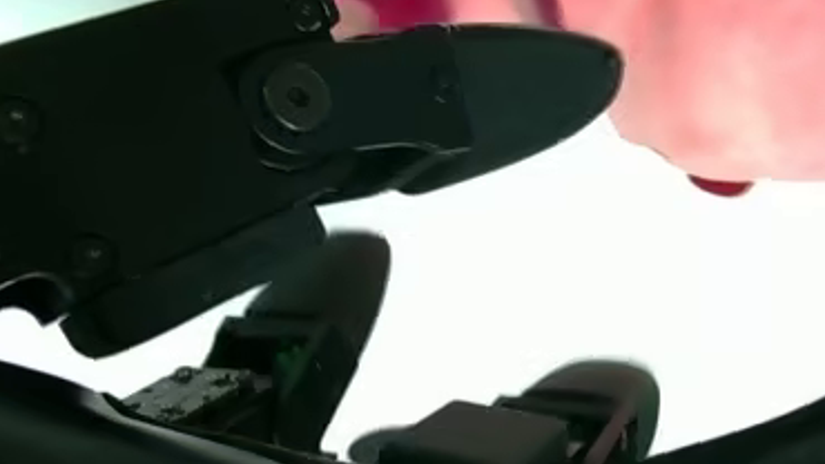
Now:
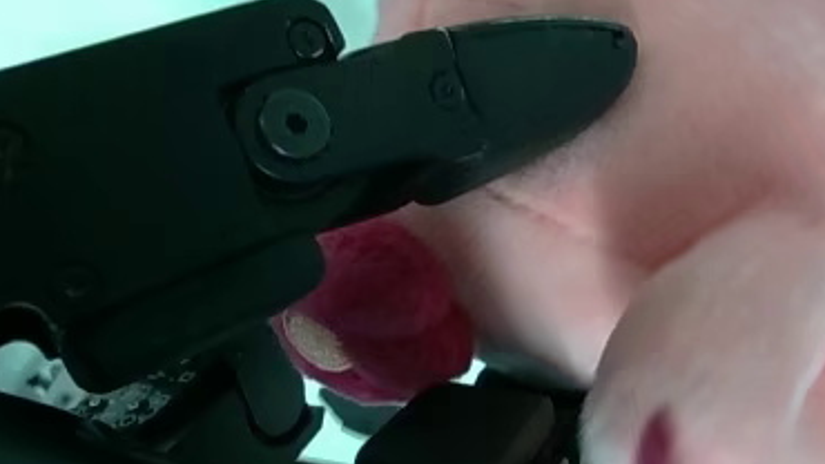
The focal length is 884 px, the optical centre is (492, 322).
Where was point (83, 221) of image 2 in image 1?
on the gripper
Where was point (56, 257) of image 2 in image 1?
on the gripper
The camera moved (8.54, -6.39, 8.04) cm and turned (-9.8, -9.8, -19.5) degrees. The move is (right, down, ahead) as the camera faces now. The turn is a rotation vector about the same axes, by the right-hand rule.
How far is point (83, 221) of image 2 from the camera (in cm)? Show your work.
Same point in image 1: it moves with the camera, so can't triangulate
Estimated depth: about 7.4 cm
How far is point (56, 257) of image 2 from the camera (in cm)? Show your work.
Same point in image 1: it moves with the camera, so can't triangulate
Estimated depth: about 7.2 cm
